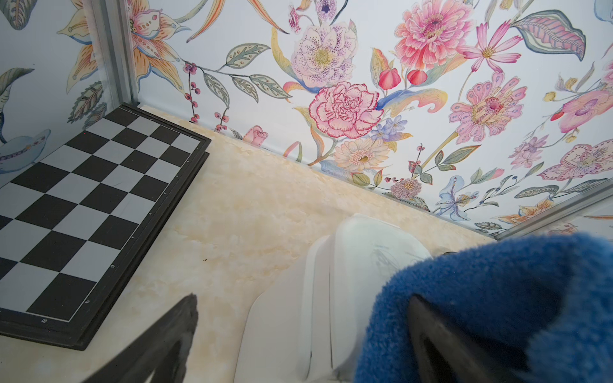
how far do I still have to push forward to be even with the chessboard seen at column 88, row 206
a: 1.8 centimeters
b: 3.7 centimeters
c: 16.4 centimeters
d: 7.8 centimeters
c
How far do I shift left or right to line up with the chessboard seen at column 88, row 206?
a: right: 26.7 centimeters
b: left: 26.7 centimeters
b
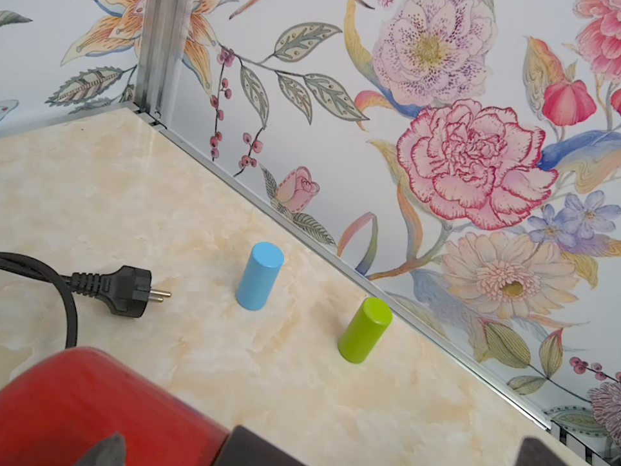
how far do I still have to push forward to be even with the green cylinder seen at column 373, row 316
a: 24.4 centimeters
b: 80.7 centimeters
c: 44.4 centimeters
a
How far do I shift left or right to line up with the plug seen at column 124, row 289?
a: right: 15.2 centimeters
b: left: 15.2 centimeters
b
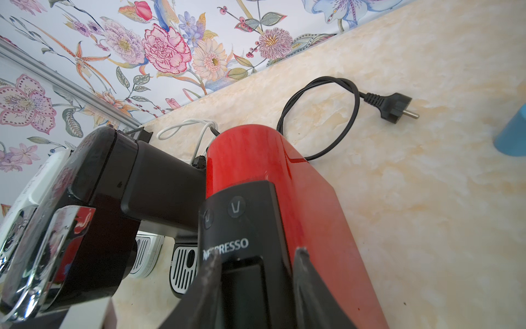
how far do I still have to push forward to be even with the plug seen at column 393, row 104
a: 42.9 centimeters
b: 19.7 centimeters
b
How far do I shift left or right to line up with the plug seen at column 393, row 104?
a: right: 18.7 centimeters
b: left: 18.7 centimeters
a
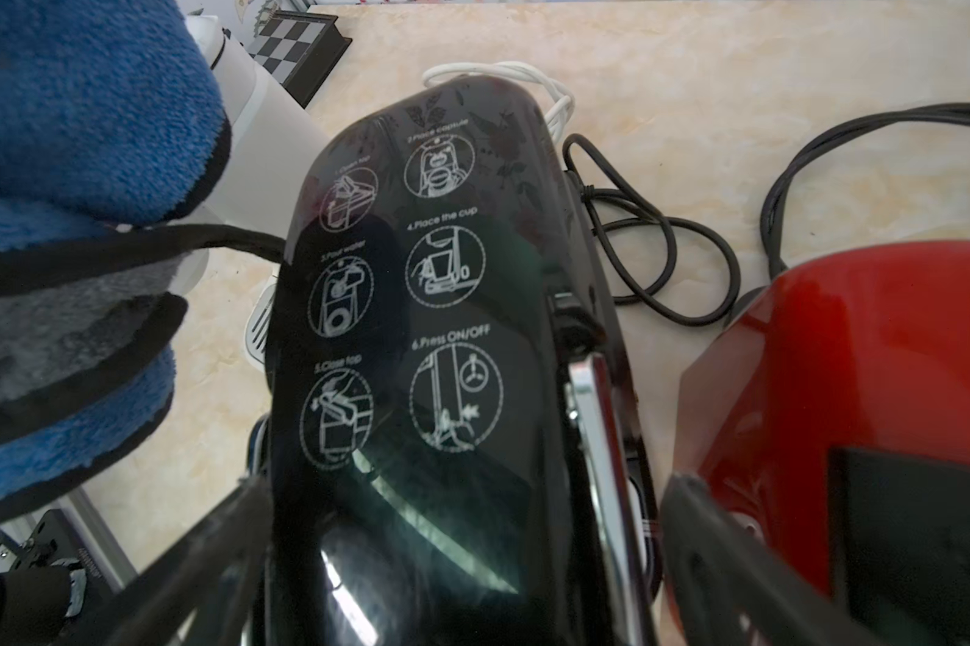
how far do I still have to push forward to be even with the blue microfibre cloth seen at column 50, row 64
2.4 centimeters
How far do I shift left or right to line up with the blue microfibre cloth seen at column 50, row 64?
a: right: 8.1 centimeters
b: left: 8.1 centimeters
b
